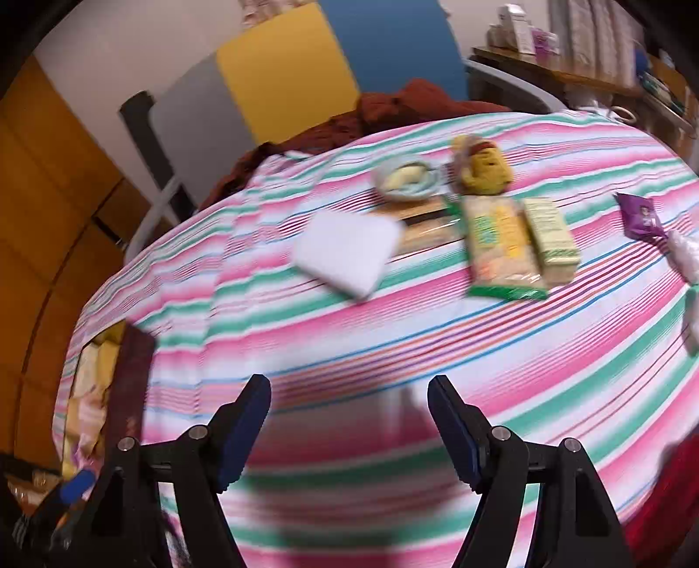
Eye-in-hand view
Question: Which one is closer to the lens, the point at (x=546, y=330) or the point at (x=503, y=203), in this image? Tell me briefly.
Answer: It looks like the point at (x=546, y=330) is nearer.

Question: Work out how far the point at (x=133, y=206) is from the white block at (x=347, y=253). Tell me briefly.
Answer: My estimate is 149.5 cm.

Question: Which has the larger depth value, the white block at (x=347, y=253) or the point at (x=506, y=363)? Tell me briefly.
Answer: The white block at (x=347, y=253) is the more distant one.

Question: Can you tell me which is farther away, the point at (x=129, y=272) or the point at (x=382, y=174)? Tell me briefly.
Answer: The point at (x=129, y=272) is further away.

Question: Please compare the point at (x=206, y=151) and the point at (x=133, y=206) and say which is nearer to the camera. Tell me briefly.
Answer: Looks like the point at (x=206, y=151).

